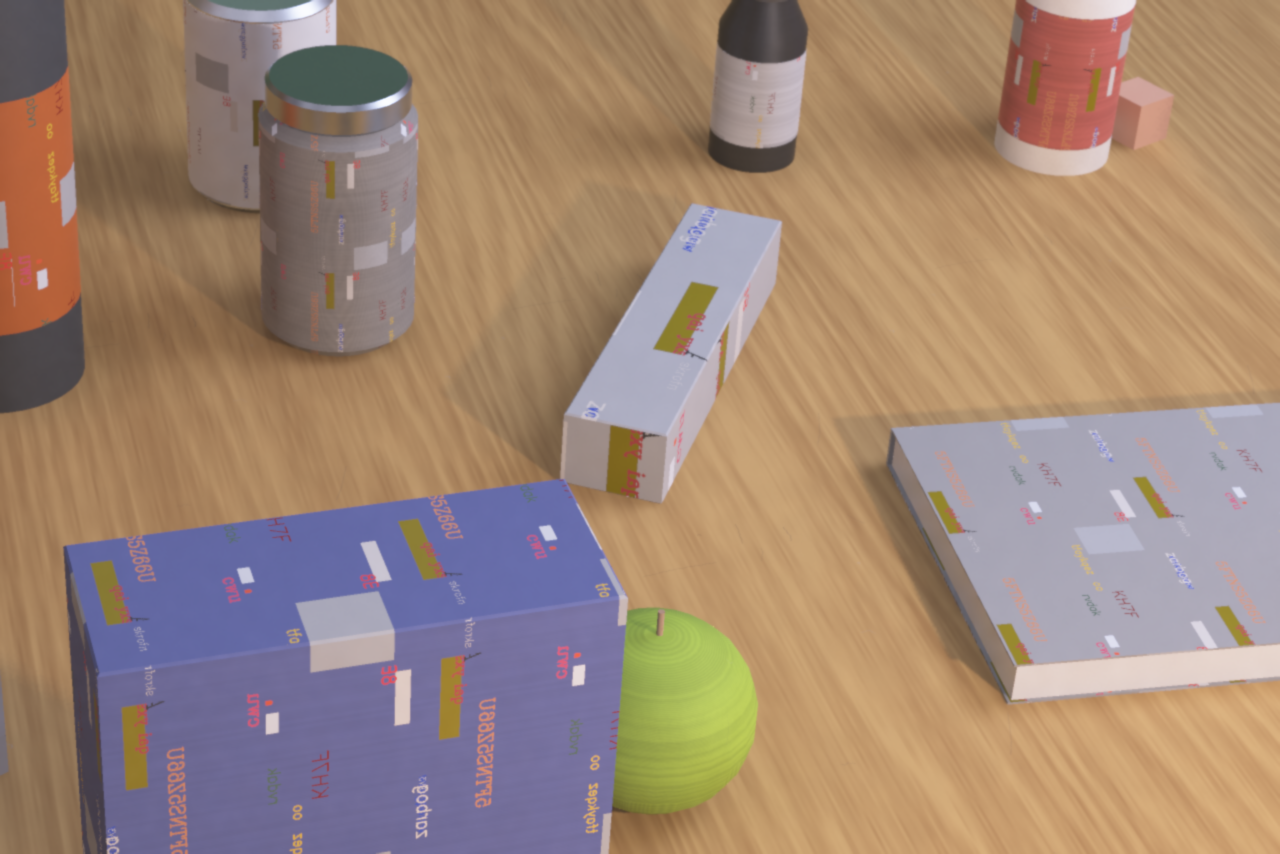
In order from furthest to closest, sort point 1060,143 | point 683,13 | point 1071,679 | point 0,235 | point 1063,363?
point 683,13, point 1060,143, point 1063,363, point 0,235, point 1071,679

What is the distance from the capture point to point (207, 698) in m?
0.739

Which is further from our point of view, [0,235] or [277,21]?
[277,21]

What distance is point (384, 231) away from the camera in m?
1.208

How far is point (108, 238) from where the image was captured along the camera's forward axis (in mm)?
1318

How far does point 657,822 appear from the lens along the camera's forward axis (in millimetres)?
989

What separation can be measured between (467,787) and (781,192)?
2.187 feet

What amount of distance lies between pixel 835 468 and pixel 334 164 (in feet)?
0.843

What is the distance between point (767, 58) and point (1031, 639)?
42.9cm

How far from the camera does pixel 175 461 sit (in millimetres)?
1162

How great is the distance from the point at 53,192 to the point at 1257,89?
2.385ft

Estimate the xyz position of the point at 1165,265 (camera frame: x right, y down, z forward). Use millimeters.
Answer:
(265, -81, 1364)

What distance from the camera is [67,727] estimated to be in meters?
1.012

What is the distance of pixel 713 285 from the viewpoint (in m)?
1.246

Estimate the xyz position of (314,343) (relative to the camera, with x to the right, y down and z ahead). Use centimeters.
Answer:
(-14.8, -3.8, 123.1)

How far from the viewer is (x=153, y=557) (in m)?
0.769

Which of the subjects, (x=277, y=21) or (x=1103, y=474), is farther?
(x=277, y=21)

